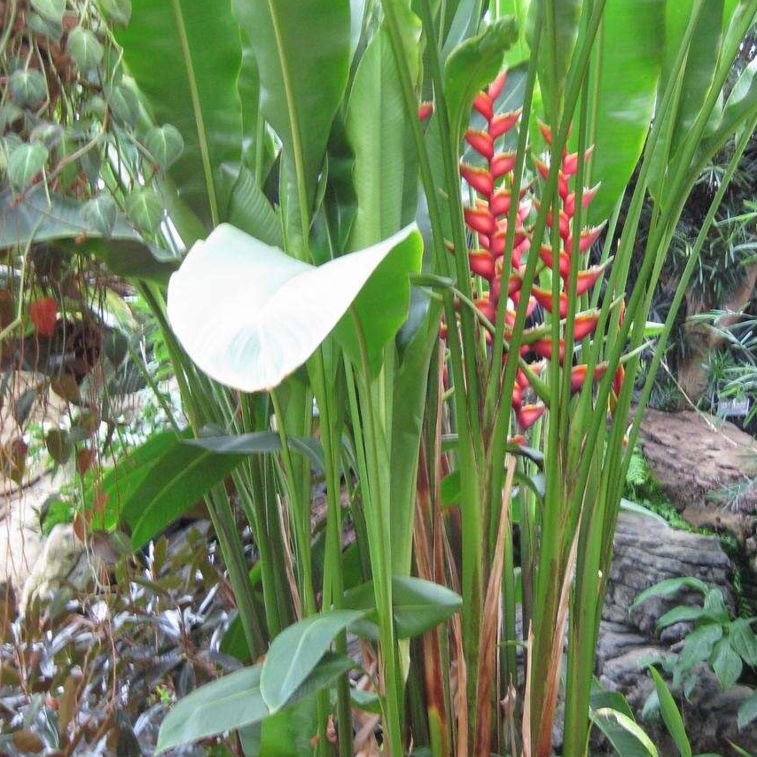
The estimate for the length of the red heliconia inflorescence seen at x=515, y=245 is 0.50m.
Measured across, the red heliconia inflorescence seen at x=515, y=245 comes to 0.20m.
